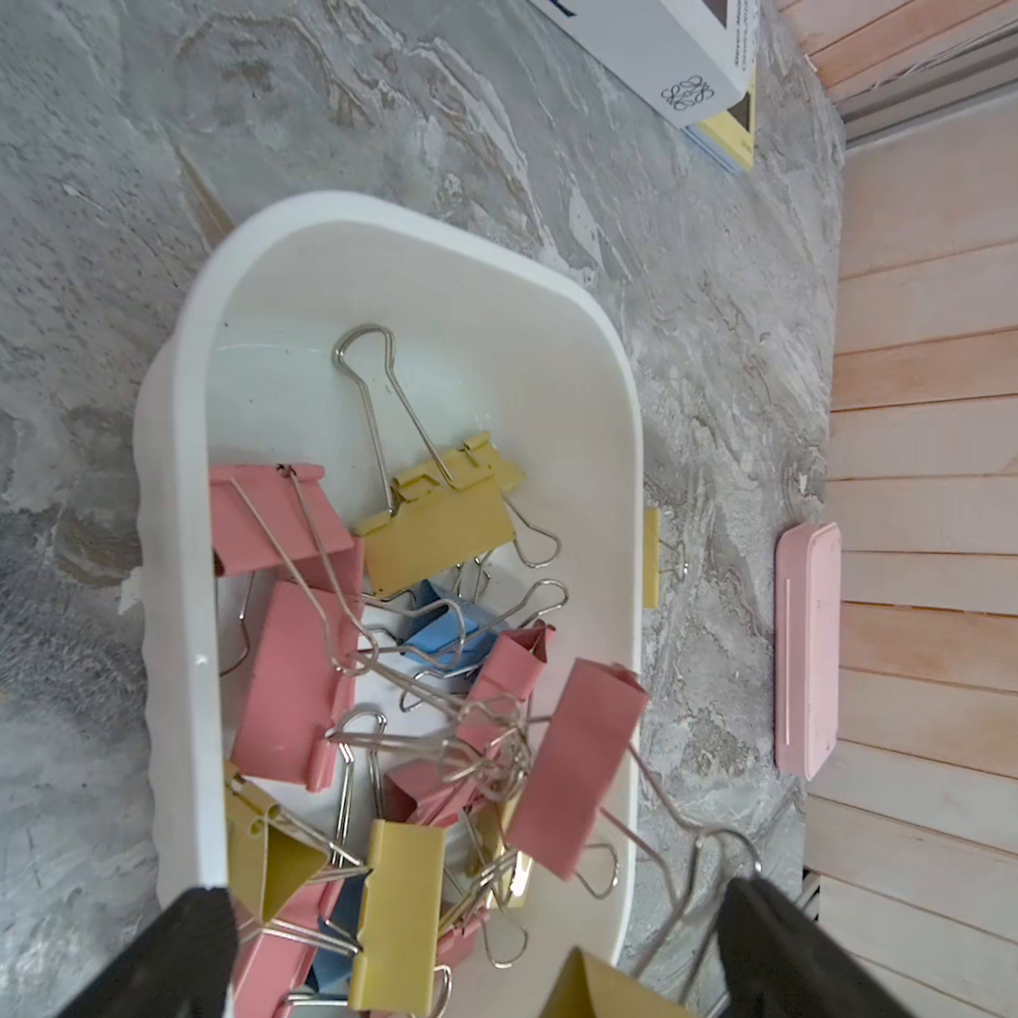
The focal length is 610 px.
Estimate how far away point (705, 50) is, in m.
0.282
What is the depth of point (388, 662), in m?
0.222
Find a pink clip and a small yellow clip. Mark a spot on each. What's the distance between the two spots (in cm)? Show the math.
Pink clip: at (598, 713), depth: about 16.9 cm
Small yellow clip: at (405, 883), depth: about 19.9 cm
Offset across the image: about 8.2 cm
Depth offset = 19.9 - 16.9 = 3.0 cm
Distance = sqrt(offset across the image^2 + depth offset^2) = sqrt(8.2^2 + 3.0^2) = 8.7 cm
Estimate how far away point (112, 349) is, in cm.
15.6
